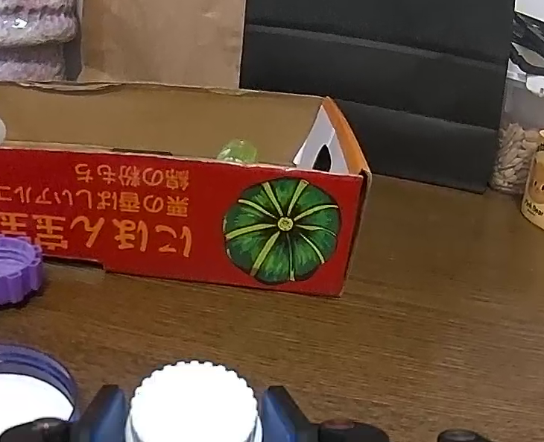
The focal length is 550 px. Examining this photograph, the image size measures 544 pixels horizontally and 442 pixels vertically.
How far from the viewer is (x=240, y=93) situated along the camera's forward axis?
1.585 feet

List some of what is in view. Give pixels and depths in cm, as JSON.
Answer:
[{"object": "white cap", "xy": [192, 427], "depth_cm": 13.3}]

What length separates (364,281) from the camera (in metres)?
0.325

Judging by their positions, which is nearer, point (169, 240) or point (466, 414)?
point (466, 414)

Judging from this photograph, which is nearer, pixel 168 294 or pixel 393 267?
pixel 168 294

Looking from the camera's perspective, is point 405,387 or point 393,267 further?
point 393,267

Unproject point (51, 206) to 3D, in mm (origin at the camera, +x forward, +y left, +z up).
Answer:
(281, 117, 9)

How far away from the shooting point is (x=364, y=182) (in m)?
0.279

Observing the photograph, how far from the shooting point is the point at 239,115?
0.491m

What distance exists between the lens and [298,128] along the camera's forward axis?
494 mm

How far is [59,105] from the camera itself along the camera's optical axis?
48.7cm

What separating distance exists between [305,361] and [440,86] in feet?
1.148

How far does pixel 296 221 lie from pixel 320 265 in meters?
0.029

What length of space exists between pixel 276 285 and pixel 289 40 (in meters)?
0.301

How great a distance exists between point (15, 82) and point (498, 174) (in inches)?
19.04

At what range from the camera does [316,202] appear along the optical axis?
0.916 feet

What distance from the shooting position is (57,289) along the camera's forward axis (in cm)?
27.7

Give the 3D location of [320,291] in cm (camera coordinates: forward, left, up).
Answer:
(30.1, -2.7, -3.8)
